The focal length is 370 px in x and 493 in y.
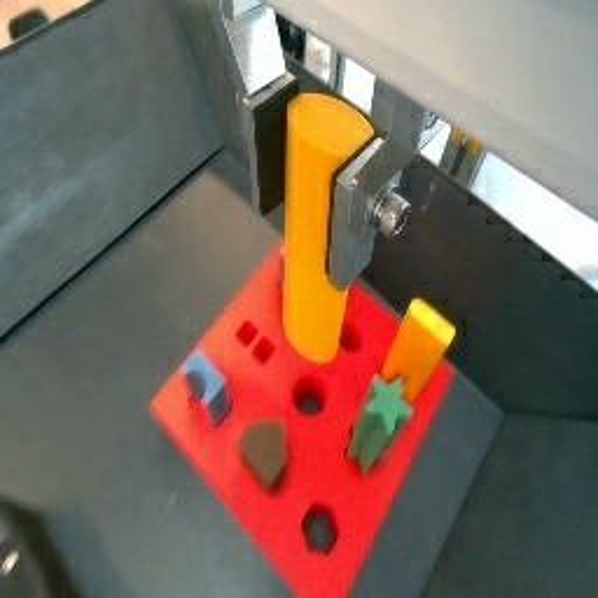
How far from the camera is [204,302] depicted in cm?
47.8

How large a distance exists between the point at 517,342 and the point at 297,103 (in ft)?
1.17

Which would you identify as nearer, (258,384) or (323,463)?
(323,463)

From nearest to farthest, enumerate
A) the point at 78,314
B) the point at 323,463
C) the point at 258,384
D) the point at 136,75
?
the point at 323,463 < the point at 258,384 < the point at 78,314 < the point at 136,75

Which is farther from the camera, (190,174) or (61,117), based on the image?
(190,174)

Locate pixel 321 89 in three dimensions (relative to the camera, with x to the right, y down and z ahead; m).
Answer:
(0.035, -0.189, 0.437)

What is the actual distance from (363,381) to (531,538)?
0.18 metres

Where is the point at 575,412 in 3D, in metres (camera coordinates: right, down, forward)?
(0.293, 0.088, 0.373)

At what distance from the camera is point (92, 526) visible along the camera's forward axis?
0.37 meters

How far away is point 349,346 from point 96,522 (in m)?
0.31

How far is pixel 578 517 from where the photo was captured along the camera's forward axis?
31.4 cm

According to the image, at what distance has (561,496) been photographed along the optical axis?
13.07 inches

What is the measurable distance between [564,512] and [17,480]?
539mm

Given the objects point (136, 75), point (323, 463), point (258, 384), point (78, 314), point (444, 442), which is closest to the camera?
point (323, 463)

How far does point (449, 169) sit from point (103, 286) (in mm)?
451

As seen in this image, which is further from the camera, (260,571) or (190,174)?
(190,174)

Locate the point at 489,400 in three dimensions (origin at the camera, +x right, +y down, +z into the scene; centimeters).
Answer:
(23.7, 9.2, 43.5)

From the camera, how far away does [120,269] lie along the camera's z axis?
1.625 feet

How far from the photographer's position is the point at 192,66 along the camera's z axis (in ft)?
1.85

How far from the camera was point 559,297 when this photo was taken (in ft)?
1.12

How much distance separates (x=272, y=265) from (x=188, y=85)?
28.1 cm

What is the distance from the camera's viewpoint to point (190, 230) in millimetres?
526

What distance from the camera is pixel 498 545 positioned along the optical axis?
1.111ft
